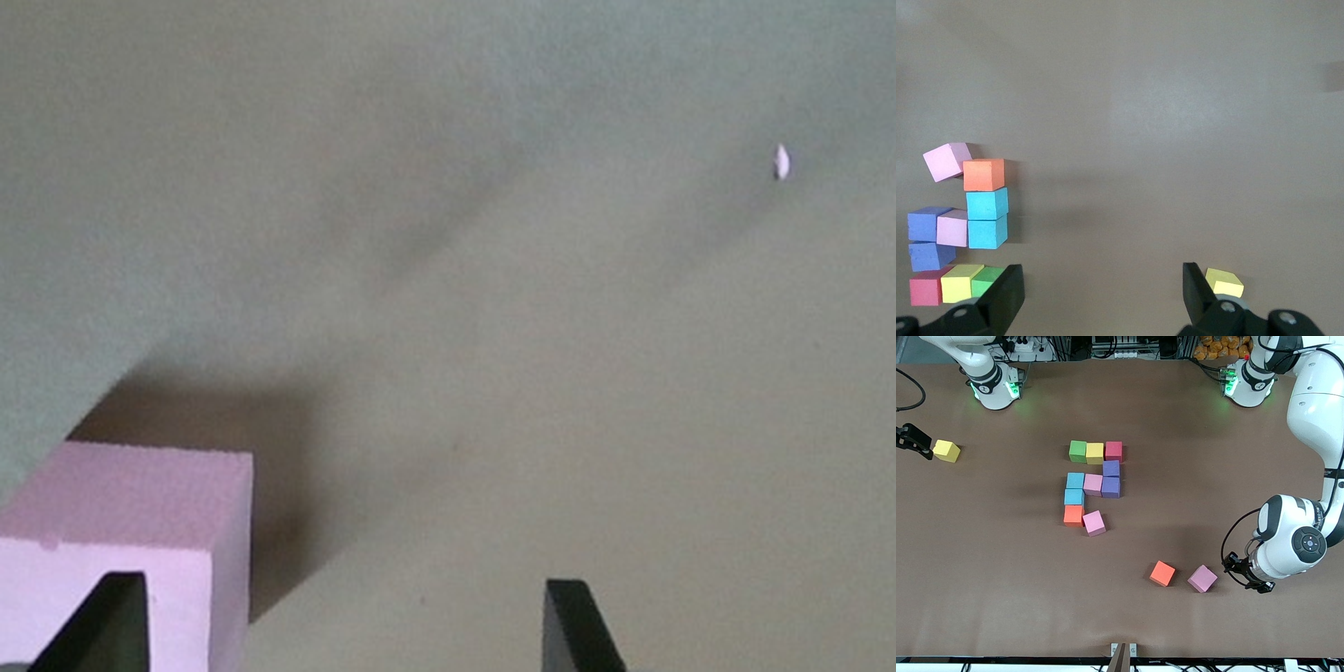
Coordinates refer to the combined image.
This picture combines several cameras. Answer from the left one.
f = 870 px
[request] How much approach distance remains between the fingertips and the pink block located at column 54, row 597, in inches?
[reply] 1.9 inches
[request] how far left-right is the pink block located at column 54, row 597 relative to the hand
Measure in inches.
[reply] Left 3.0 inches
